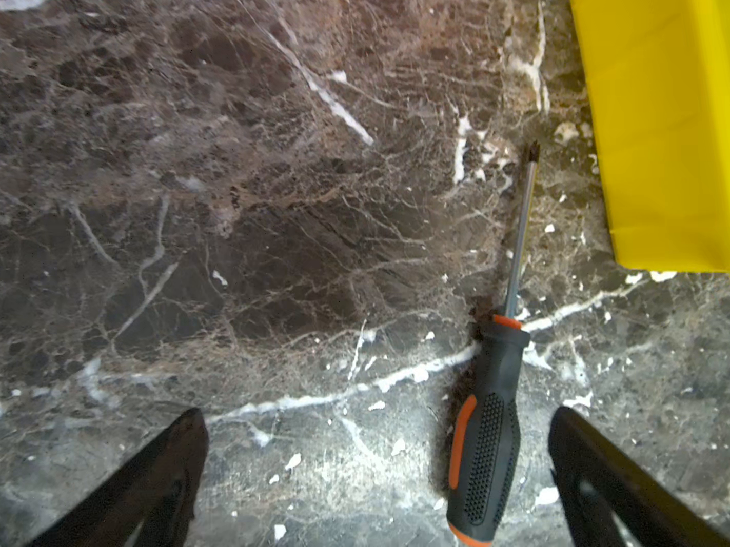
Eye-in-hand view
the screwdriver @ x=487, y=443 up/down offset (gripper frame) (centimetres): 7.0 down
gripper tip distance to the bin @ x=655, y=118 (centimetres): 18.9
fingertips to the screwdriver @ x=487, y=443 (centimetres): 9.7
